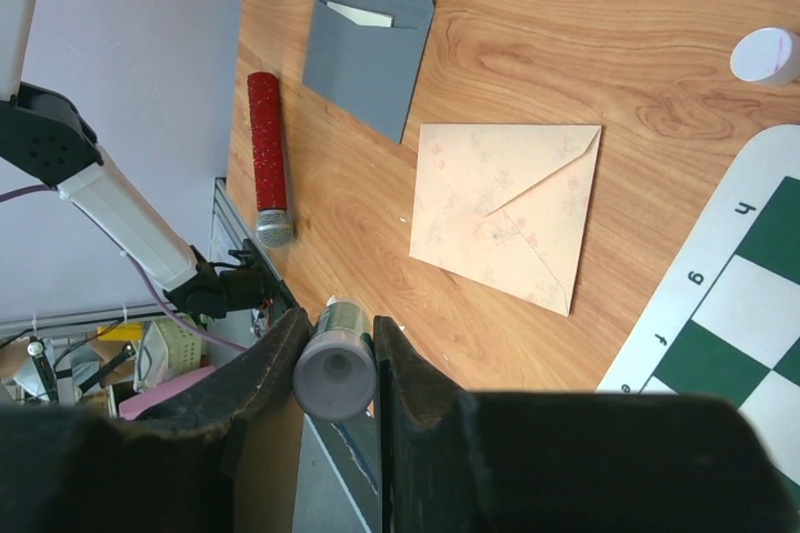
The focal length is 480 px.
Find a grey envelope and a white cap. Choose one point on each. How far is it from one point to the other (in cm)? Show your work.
Grey envelope: at (362, 60), depth ≈ 46.1 cm
White cap: at (771, 56), depth ≈ 18.2 cm
Offset across the image ≈ 19.5 cm
Depth offset = 46.1 − 18.2 = 27.9 cm
Total distance = √(offset across the image² + depth offset²) = √(19.5² + 27.9²) = 34.0 cm
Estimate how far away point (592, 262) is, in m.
0.27
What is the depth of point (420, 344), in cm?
42.2
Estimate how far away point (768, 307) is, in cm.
20.5
